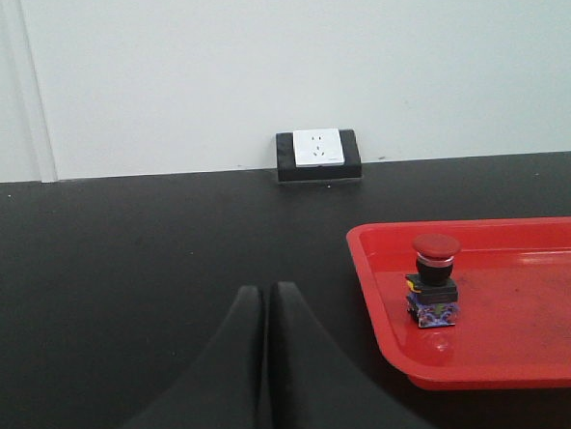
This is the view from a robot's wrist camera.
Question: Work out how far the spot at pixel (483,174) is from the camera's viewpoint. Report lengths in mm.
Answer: 831 mm

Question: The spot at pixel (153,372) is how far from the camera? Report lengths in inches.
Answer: 15.4 in

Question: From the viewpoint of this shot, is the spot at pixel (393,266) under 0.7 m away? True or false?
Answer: True

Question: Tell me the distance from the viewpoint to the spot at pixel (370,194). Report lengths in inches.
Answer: 29.9 in

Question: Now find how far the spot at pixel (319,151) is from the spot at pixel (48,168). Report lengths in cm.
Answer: 51.7 cm

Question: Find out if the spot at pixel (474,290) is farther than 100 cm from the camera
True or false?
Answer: False

